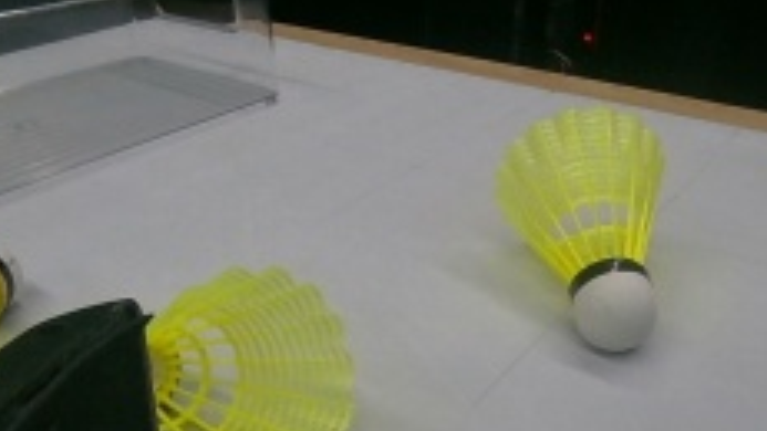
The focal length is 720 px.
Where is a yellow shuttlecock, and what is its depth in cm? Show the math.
Location: (582, 164)
Edge pixels: (513, 224), (649, 230)
Apparent size = √((649 - 513)² + (230 - 224)²) = 136 px
Real size ≈ 4.9 cm
Depth = focal length × real size / apparent size = 720 × 4.9 / 136 = 25.9 cm
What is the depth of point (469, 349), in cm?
24.0
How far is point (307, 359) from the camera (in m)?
0.194
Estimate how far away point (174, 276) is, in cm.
27.7
